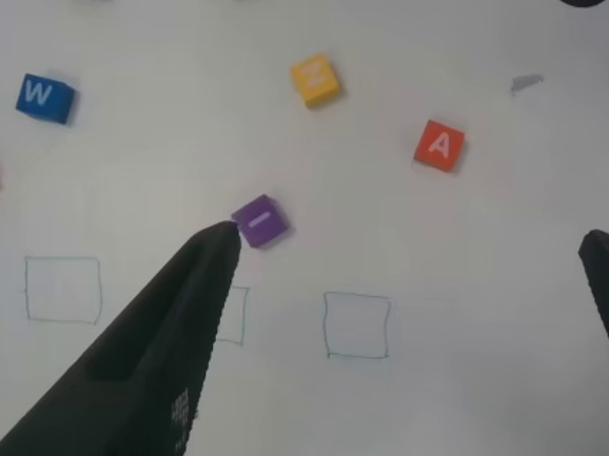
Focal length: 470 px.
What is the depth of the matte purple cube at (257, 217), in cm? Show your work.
Actual size ≈ 3.1 cm
Edges: (249, 204), (272, 239)
Apparent size = √((272 - 249)² + (239 - 204)²) = 42 px
Depth = focal length × actual size / apparent size = 470 × 3.1 / 42 = 34.7 cm
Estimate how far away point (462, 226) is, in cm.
36.3
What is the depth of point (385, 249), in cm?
36.1
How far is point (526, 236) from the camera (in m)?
0.363
